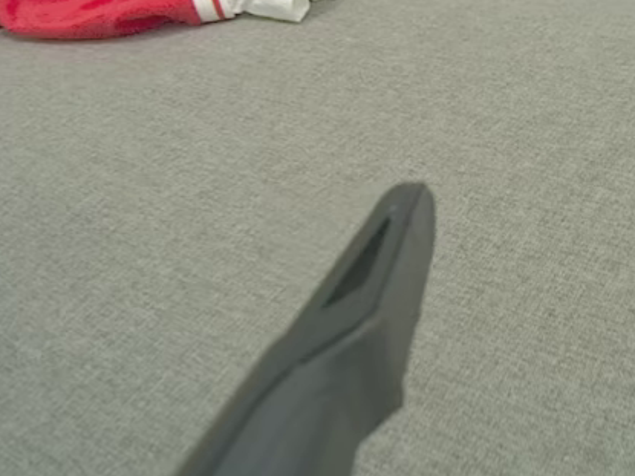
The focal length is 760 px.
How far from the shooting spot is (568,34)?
1.152 feet

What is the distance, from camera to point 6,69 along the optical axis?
482mm

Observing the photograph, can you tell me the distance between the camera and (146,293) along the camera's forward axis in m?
0.289

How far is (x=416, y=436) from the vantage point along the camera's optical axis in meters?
0.209

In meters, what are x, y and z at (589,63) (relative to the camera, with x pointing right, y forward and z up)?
(0.120, 0.321, 0.078)

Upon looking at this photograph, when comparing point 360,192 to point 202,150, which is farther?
point 202,150

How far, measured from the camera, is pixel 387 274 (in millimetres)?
92

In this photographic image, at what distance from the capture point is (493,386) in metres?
0.211

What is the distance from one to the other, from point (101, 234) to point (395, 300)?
9.78 inches

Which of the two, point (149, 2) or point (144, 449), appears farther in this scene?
point (149, 2)

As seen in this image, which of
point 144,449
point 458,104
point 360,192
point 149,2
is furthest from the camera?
point 149,2

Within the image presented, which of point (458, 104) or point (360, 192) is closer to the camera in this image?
point (360, 192)

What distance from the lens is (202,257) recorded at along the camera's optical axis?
0.292 m

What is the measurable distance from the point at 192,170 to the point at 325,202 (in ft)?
0.230

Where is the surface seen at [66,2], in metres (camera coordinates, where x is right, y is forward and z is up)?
(-0.152, 0.521, 0.149)

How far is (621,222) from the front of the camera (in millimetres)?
237

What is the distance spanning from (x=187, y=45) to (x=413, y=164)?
19.4 centimetres

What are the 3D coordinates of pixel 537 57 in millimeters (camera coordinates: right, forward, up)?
(100, 337, 83)

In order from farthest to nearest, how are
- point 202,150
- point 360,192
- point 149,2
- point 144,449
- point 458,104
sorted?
point 149,2, point 202,150, point 458,104, point 360,192, point 144,449

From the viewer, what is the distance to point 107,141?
14.86 inches

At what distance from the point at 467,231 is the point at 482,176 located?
30mm

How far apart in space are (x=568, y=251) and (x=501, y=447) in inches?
2.78

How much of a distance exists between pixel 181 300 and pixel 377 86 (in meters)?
0.132
